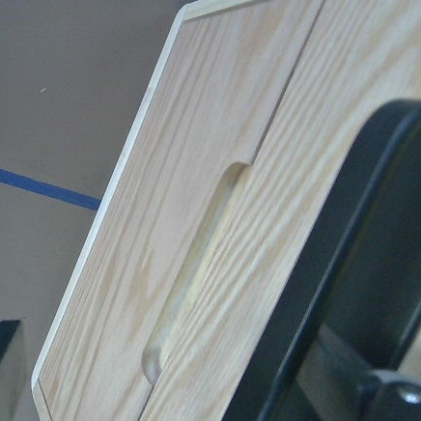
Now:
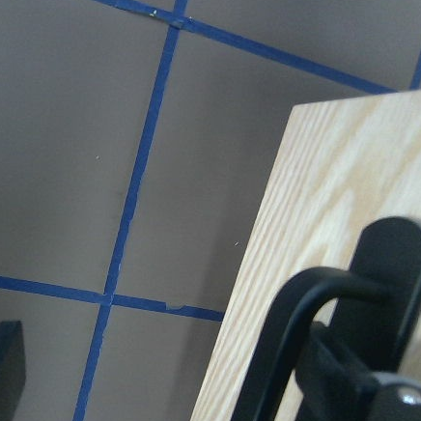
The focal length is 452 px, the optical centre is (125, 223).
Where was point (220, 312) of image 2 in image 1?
[19, 175]
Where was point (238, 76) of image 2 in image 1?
out of view
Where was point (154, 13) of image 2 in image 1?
out of view
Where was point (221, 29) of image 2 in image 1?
out of view
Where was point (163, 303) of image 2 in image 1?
out of view
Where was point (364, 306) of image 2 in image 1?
moved
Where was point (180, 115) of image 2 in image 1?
out of view
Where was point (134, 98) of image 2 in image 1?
out of view
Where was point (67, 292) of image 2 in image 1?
out of view
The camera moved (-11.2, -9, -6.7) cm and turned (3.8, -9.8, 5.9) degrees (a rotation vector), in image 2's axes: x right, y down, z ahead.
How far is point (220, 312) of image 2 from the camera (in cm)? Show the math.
In image 1: (19, 175)
Lens distortion: small
With the camera's turn undone = (19, 175) rotated by (-3.8, 9.8, -5.9) degrees = (96, 213)
Disparity in x = 96 - 220 = -124 px
Pixels from centre = 96 - 125 = -29 px
Depth = (focal length * move right - pixels from centre * move ahead) / disparity = (452 * (-11.2) - (-29) * (-6.7)) / (-124) = (-5062.4 - 194.3) / (-124) = -5256.7 / (-124) = 42.4 cm
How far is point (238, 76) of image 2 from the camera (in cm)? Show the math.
In image 1: out of view, so can't triangulate
Estimated depth: about 38.1 cm
